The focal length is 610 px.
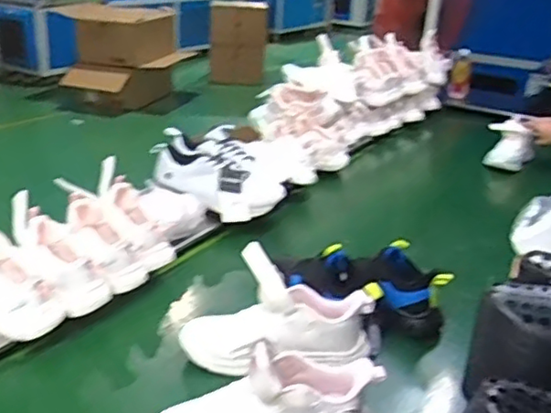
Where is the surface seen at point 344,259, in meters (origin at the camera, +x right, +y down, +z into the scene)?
(0.116, 0.088, 1.033)

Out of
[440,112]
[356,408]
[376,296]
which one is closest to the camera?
[356,408]

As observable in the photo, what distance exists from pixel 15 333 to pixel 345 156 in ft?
3.556

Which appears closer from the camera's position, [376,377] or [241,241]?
[376,377]

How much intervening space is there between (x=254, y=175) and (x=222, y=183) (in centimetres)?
8.6

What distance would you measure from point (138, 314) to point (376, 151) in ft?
4.131

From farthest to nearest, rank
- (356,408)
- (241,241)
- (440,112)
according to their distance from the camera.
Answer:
1. (440,112)
2. (241,241)
3. (356,408)

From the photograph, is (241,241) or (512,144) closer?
(241,241)

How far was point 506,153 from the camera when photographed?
192.1 centimetres

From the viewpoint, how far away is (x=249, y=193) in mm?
1321

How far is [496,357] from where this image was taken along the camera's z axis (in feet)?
2.441

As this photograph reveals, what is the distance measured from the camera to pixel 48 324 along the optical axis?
2.855ft

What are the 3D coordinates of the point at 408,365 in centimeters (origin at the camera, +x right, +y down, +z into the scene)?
(22.1, 26.3, 102.8)

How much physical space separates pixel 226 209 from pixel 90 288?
0.424m

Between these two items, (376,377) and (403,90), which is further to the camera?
(403,90)

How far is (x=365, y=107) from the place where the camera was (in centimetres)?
199.3

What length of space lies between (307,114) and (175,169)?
50.5cm

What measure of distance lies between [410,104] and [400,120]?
11.3cm

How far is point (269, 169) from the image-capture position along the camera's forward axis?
4.675 feet

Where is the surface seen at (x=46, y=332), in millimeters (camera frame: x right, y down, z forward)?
(-332, 182, 871)

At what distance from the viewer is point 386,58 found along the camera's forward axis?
219.2 cm

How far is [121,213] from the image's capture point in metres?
1.080

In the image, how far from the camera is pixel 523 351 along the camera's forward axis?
0.733 meters
